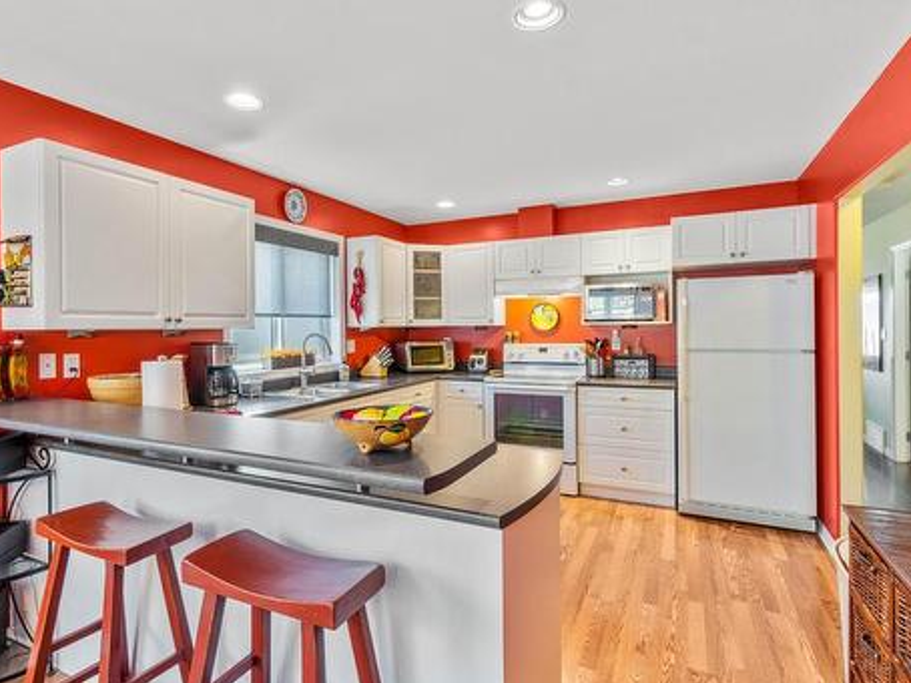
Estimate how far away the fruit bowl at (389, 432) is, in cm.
130.2
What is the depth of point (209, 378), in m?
2.889
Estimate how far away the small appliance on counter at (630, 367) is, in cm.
414.1
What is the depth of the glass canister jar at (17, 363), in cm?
216.3
